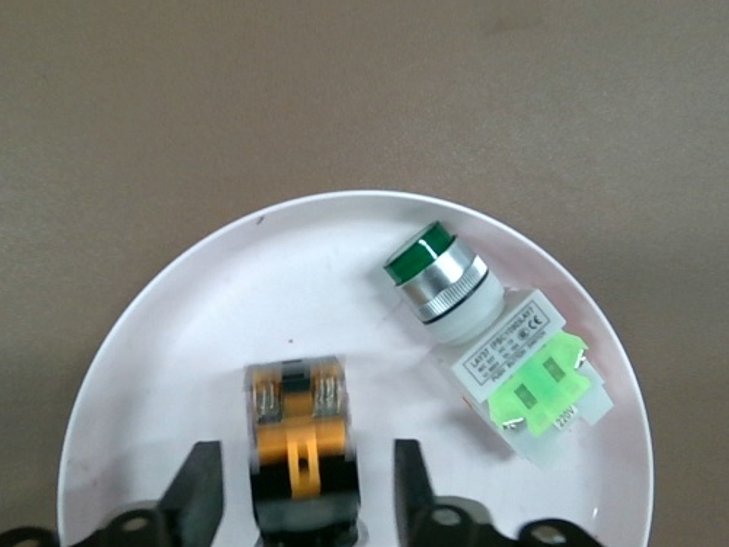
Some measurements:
how far should the hand go to the side and up or down to be in front of the switch @ (297, 438)
Answer in millimetres. A rough figure will do. Return JSON. Use signs: + is right and down. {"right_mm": -2, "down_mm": -16}
Camera-to-switch @ (297, 438) range? Answer in millimetres. A rough figure will do. Return JSON. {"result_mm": 148}
